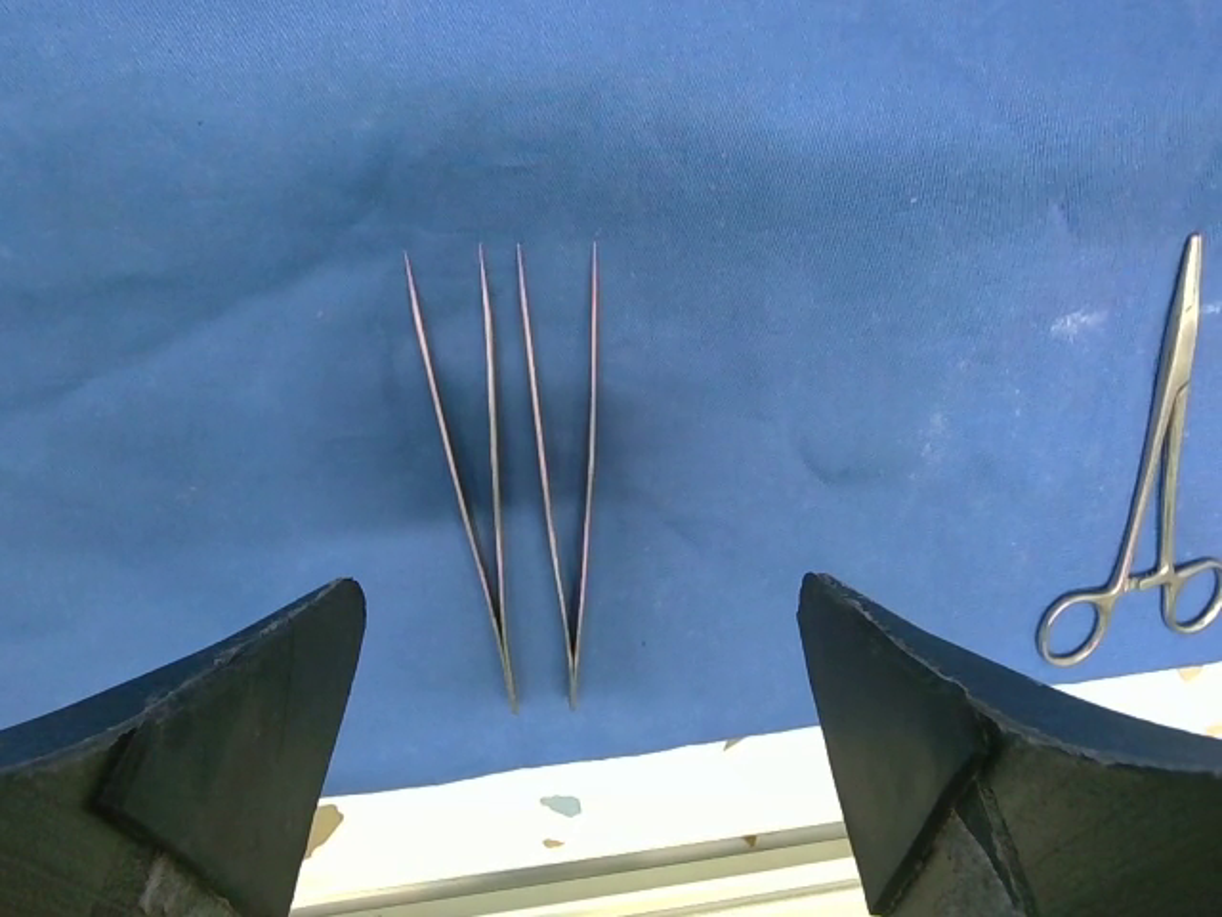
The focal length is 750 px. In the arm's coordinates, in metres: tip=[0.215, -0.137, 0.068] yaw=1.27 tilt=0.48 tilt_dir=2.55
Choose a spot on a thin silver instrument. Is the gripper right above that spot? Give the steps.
Thin silver instrument: at (1165, 434)
Going straight down, the gripper lands at: (560, 483)
Offset right in the picture ≈ 0.184 m
Offset up in the picture ≈ 0.005 m
Picture right, in the arm's axes = (cos(yaw), sin(yaw)) = (cos(1.27), sin(1.27)) = (0.296, 0.955)
Picture up, in the arm's axes = (-sin(yaw), cos(yaw)) = (-0.955, 0.296)
Move = offset right × picture right + offset up × picture up = 0.184 × (0.296, 0.955) + 0.005 × (-0.955, 0.296) = (0.050, 0.177) m
Target = tip + move = (0.215, -0.137) + (0.050, 0.177) = (0.265, 0.040) m
Distance to move = √(0.050² + 0.177²) = 0.184 m
Lined up (within 0.02 m)? 0.184 ≥ 0.02, so no
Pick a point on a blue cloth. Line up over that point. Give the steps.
Blue cloth: at (888, 224)
Going straight down, the gripper lands at: (560, 483)
Offset right in the picture ≈ 0.082 m
Offset up in the picture ≈ 0.065 m
Picture right, in the arm's axes = (cos(yaw), sin(yaw)) = (cos(1.27), sin(1.27)) = (0.296, 0.955)
Picture up, in the arm's axes = (-sin(yaw), cos(yaw)) = (-0.955, 0.296)
Move = offset right × picture right + offset up × picture up = 0.082 × (0.296, 0.955) + 0.065 × (-0.955, 0.296) = (-0.038, 0.098) m
Target = tip + move = (0.215, -0.137) + (-0.038, 0.098) = (0.177, -0.039) m
Distance to move = √((-0.038)² + 0.098²) = 0.105 m
Lined up already (within 0.02 m)? 0.105 ≥ 0.02, so no
